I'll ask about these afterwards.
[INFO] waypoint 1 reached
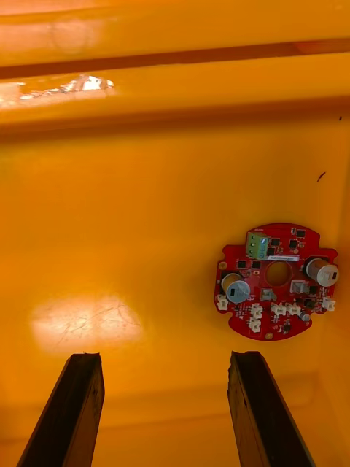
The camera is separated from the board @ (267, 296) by 20.5 centimetres.
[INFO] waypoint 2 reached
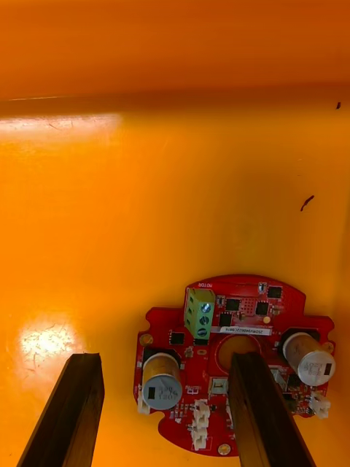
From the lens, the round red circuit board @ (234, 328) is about 12.5 centimetres away.
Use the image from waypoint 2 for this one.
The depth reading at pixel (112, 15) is 9.3 centimetres.
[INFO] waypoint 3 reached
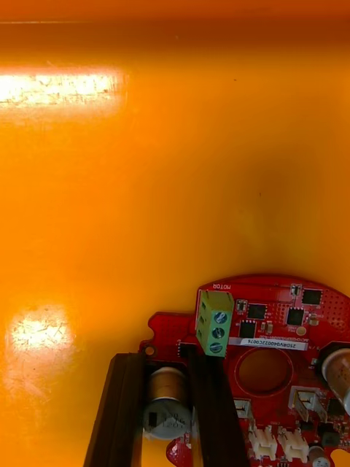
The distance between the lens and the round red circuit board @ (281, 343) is 9.9 centimetres.
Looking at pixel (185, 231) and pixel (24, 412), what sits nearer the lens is pixel (185, 231).
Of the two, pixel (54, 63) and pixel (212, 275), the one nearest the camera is pixel (54, 63).
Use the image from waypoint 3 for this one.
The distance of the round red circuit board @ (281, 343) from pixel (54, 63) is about 11.2 centimetres.
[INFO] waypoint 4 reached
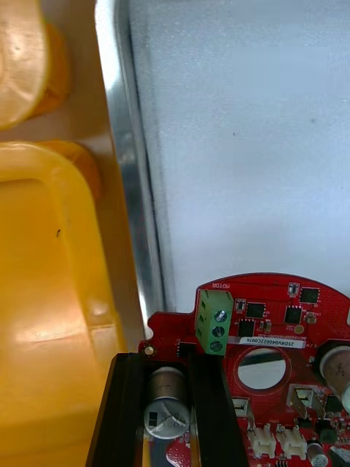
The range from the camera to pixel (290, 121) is 17.5 centimetres.
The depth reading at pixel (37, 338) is 22.0 centimetres.
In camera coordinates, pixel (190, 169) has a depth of 18.0 centimetres.
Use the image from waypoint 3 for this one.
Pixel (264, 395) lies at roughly 10.2 centimetres from the camera.
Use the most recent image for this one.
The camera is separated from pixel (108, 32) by 13.2 centimetres.
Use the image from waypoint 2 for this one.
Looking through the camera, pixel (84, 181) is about 10.9 centimetres away.
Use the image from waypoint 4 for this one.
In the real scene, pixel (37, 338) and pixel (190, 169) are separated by 17.3 centimetres, point to point.
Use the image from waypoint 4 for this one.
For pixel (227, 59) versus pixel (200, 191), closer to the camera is pixel (227, 59).
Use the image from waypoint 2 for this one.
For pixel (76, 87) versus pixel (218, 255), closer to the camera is pixel (76, 87).
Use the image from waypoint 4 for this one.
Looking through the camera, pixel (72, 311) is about 21.4 centimetres away.
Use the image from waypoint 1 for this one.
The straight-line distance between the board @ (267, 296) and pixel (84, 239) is 13.5 centimetres.
